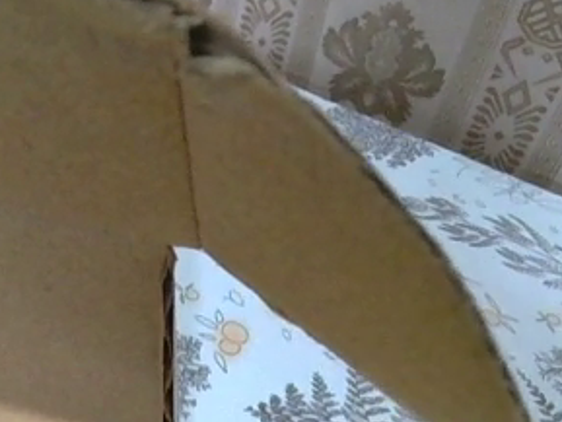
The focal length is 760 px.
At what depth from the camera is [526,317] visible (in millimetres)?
340

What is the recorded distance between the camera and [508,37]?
0.392 metres

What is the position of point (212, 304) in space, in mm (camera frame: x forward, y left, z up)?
(312, 28, -38)

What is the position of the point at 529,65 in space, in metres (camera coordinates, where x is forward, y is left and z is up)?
(0.395, -0.120, 0.071)

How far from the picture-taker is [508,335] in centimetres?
33.1

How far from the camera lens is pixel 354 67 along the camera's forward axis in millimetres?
437

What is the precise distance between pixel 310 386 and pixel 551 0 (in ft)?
0.705

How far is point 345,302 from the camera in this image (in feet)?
0.227

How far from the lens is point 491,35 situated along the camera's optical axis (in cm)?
39.5

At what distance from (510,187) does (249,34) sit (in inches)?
6.66

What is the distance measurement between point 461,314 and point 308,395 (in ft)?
0.758

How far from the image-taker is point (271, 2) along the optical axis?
0.436 metres

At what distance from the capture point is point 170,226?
0.070m

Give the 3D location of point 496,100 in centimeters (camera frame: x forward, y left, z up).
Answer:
(41.2, -10.9, 5.7)

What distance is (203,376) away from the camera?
0.934 feet

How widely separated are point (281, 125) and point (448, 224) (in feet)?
1.080

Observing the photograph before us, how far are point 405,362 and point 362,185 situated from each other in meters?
0.022
